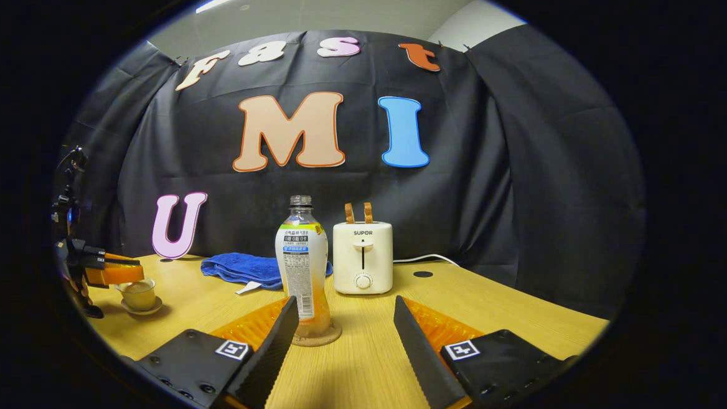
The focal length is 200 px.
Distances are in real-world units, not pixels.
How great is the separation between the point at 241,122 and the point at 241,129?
0.117 ft

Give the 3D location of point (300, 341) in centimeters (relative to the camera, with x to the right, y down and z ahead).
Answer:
(-8.1, 20.7, 19.8)

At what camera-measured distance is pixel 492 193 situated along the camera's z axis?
24.23 inches

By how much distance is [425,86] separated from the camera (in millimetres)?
644

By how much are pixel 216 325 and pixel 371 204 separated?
0.55 m

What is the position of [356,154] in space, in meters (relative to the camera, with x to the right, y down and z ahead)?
(-0.021, -0.181, 0.622)

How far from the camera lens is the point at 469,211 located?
2.076 feet

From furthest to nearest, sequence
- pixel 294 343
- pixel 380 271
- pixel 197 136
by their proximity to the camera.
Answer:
pixel 197 136 → pixel 380 271 → pixel 294 343

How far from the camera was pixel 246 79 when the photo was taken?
56.9cm

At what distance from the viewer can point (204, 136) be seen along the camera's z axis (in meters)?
0.54

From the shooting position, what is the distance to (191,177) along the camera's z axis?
1.743ft

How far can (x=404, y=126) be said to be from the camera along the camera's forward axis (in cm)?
63.1

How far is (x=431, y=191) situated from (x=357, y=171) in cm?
25.1

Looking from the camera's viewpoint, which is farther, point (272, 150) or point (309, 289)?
point (272, 150)

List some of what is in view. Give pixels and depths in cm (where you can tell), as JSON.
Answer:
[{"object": "round cork coaster", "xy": [315, 339], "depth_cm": 20.6}, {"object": "small cream teacup", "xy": [138, 291]}]

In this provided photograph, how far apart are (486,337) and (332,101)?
741 mm

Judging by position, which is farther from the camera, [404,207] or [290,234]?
[404,207]

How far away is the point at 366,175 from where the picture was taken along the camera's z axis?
0.63 m
